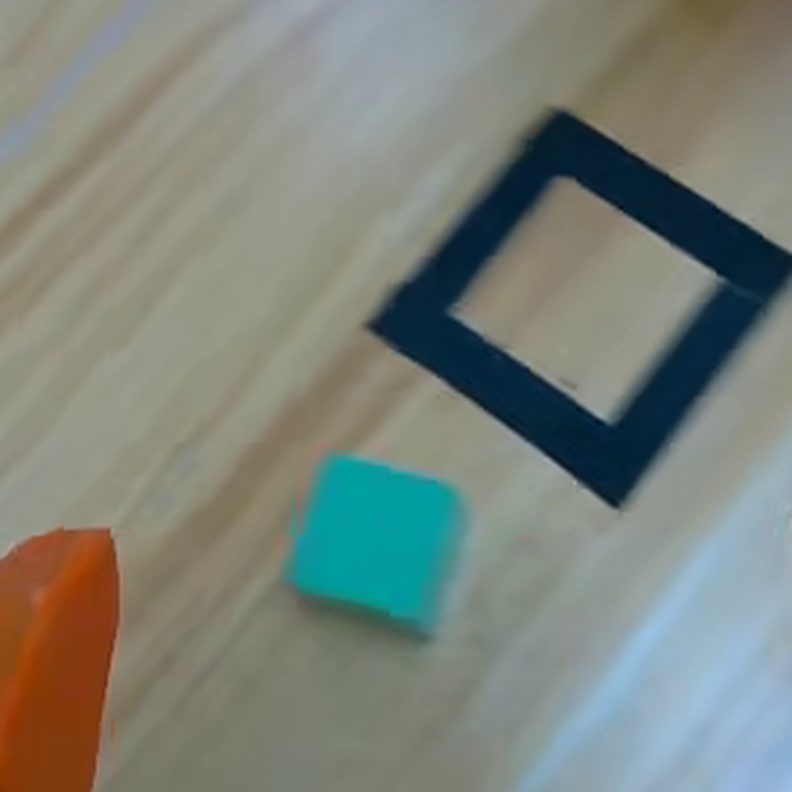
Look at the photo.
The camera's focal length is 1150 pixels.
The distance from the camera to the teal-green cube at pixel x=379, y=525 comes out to 318 mm.
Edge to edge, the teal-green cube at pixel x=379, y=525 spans 44 mm.
